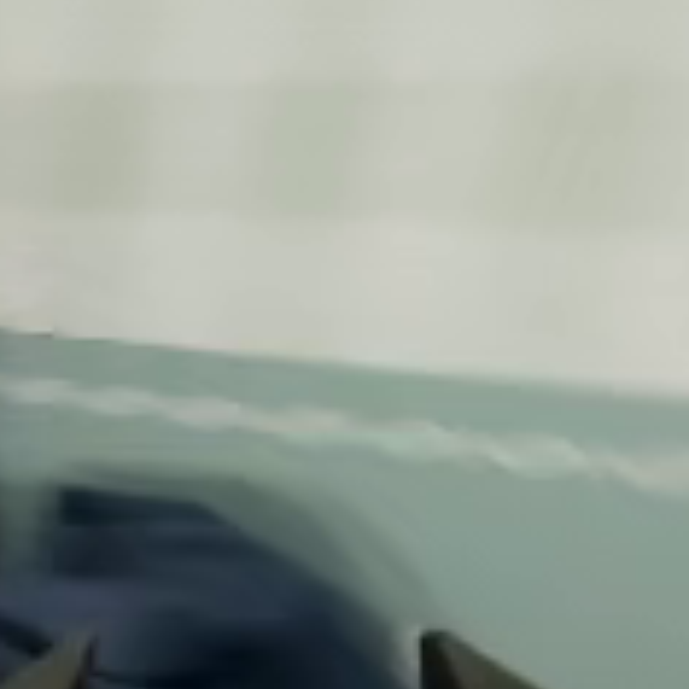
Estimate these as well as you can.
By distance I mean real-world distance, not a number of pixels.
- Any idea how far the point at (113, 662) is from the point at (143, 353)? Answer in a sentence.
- The straight-line distance between the point at (113, 662) and the point at (143, 353) is 95 mm.
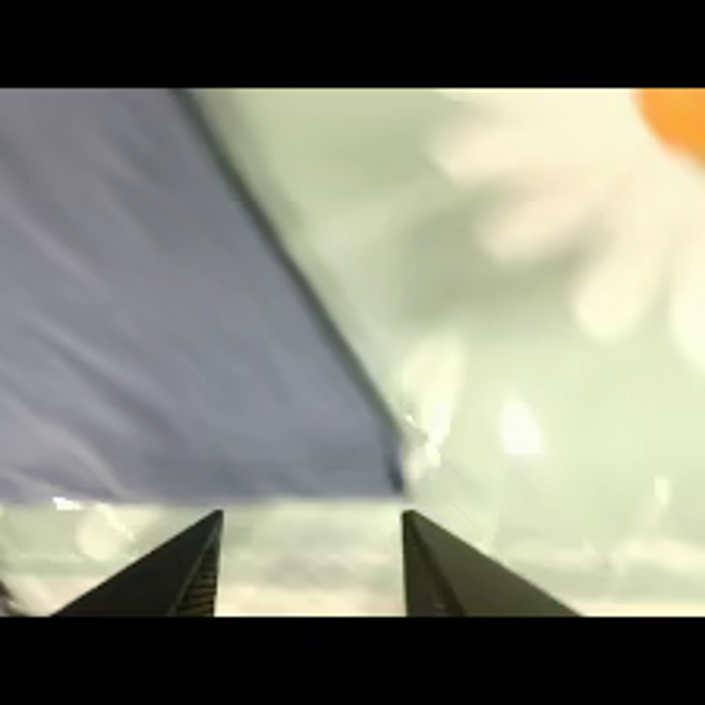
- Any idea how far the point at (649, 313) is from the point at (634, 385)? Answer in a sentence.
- The straight-line distance between the point at (649, 313) and the point at (634, 385) is 21 mm.
